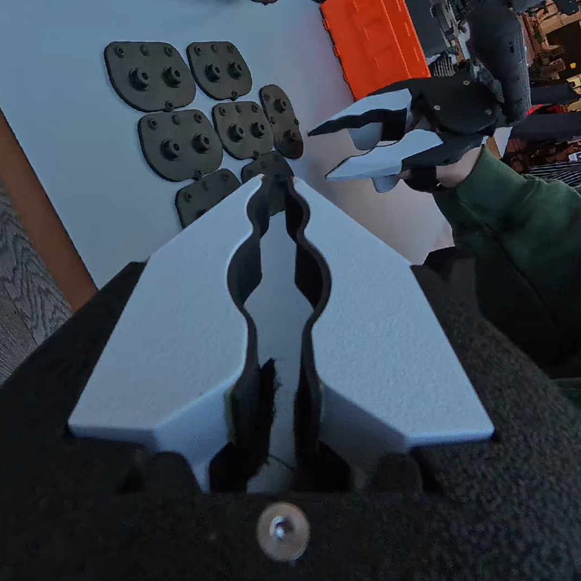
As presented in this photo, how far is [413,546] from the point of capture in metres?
0.054

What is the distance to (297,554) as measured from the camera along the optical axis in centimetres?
5.4

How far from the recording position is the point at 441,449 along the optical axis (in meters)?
0.067

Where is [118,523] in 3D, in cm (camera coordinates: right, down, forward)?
(-2.0, 2.5, 5.4)

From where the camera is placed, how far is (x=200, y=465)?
0.077 m

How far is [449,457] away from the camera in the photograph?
0.066 m

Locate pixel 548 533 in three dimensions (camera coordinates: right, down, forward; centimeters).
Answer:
(3.1, 2.8, 5.9)

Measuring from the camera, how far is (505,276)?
447 mm

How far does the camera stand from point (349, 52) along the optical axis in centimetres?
50.3

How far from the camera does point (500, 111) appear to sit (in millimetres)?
371

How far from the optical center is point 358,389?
0.240 feet
